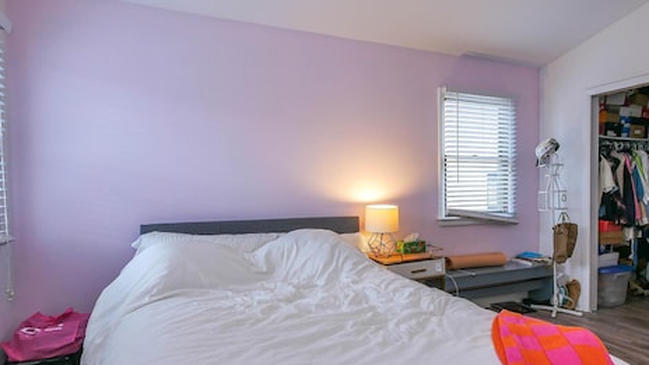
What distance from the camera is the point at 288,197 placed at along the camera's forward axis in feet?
10.1

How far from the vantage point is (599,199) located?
12.1ft

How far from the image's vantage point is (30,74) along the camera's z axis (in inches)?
98.2

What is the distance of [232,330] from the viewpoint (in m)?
1.36

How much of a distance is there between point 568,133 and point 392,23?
6.93 feet

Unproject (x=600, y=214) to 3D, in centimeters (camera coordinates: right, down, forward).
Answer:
(270, 32, 373)

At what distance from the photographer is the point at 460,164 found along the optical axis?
3.78 meters

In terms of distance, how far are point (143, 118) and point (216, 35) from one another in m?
0.81

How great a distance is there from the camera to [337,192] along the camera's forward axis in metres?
3.27

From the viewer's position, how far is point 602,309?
11.9 ft

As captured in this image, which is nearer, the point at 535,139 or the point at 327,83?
the point at 327,83

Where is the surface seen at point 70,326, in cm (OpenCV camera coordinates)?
(-147, 84, 223)

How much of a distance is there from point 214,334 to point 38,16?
242cm

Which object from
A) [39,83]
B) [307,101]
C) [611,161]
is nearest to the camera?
[39,83]

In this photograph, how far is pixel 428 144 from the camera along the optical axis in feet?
12.0

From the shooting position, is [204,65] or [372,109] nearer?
[204,65]

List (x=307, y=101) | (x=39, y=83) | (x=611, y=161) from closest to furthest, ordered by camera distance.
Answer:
(x=39, y=83) < (x=307, y=101) < (x=611, y=161)

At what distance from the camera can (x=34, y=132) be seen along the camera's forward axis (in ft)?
8.15

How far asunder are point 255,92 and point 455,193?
209 centimetres

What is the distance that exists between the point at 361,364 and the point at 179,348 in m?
0.57

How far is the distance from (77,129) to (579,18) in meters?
4.00

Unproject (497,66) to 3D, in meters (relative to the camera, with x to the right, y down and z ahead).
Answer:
(1.75, -1.16, 3.98)
